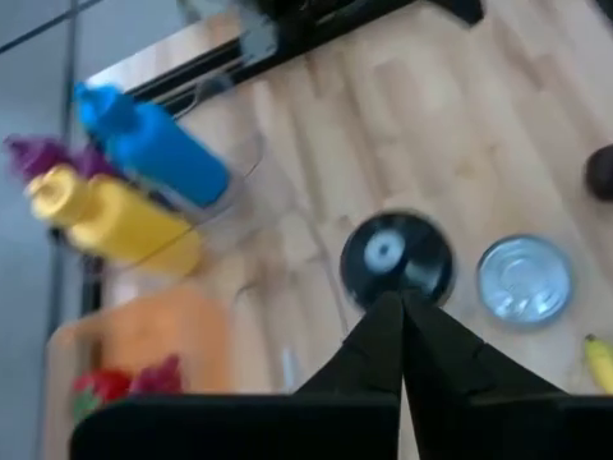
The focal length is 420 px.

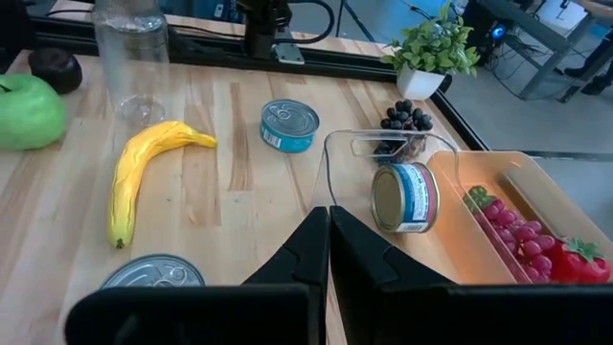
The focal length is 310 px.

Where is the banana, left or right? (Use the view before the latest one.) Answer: right
